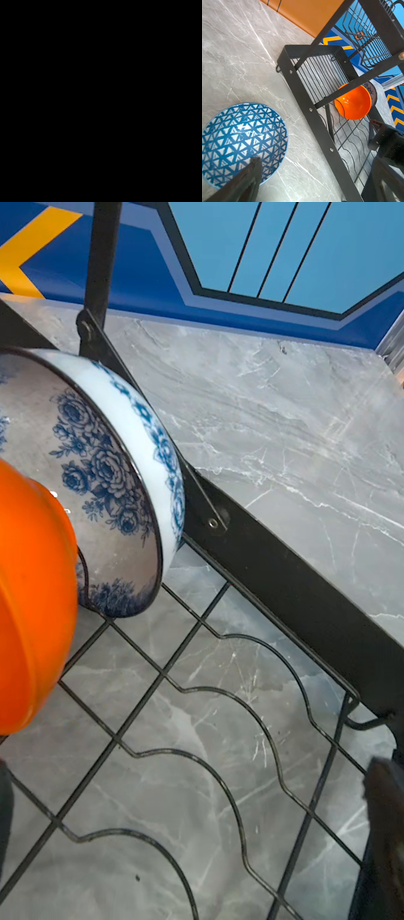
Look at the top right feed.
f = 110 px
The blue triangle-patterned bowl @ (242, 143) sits 178 millimetres from the gripper's fingertips.
